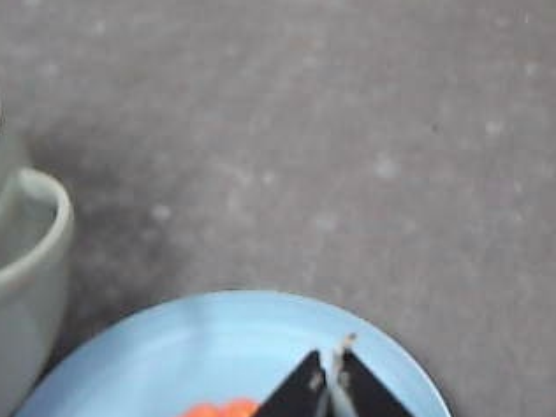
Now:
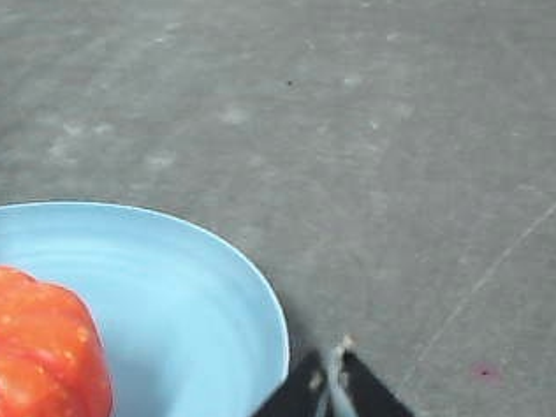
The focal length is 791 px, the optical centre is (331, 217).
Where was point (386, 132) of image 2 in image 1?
[529, 199]
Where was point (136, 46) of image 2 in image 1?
[288, 71]
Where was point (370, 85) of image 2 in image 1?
[512, 135]
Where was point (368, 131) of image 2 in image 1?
[512, 195]
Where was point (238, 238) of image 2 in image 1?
[401, 322]
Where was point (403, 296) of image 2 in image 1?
[552, 398]
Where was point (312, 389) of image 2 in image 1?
on the gripper
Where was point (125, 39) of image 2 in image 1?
[277, 62]
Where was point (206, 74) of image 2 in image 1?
[357, 113]
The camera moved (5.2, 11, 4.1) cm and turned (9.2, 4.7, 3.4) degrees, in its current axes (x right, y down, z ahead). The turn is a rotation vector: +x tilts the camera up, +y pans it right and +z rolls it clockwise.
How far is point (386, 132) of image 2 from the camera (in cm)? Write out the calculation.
In image 1: (529, 199)
Lens distortion: small
Corrected for the turn = (529, 199) rotated by (-9.2, -4.7, -3.4) degrees = (465, 316)
Parallax in y = 316 - 132 = 184 px
Pixels from centre = 316 - 217 = 99 px
Depth = (focal length * move down - pixels from centre * move ahead) / parallax = (791 * 11 - 99 * 4.1) / 184 = (8701 - 405.9) / 184 = 8295.1 / 184 = 45.1 cm
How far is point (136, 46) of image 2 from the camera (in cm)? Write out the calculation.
In image 1: (288, 71)
Lens distortion: small
Corrected for the turn = (288, 71) rotated by (-9.2, -4.7, -3.4) degrees = (219, 204)
Parallax in y = 204 - 46 = 158 px
Pixels from centre = 204 - 217 = -13 px
Depth = (focal length * move down - pixels from centre * move ahead) / parallax = (791 * 11 - (-13) * 4.1) / 158 = (8701 - (-53.3)) / 158 = 8754.3 / 158 = 55.4 cm
